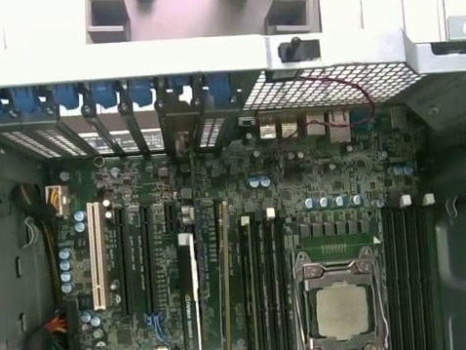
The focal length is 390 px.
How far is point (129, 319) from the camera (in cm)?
32.1
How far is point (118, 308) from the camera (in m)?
0.321
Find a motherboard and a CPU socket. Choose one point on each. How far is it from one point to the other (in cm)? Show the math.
Motherboard: at (274, 254), depth ≈ 32.6 cm
CPU socket: at (341, 324), depth ≈ 32.2 cm
Gap across the image ≈ 8.0 cm
Depth gap = 32.6 − 32.2 = 0.4 cm
Straight-line distance = √(gap across the image² + depth gap²) = √(8.0² + 0.4²) = 8.0 cm
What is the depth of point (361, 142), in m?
0.333
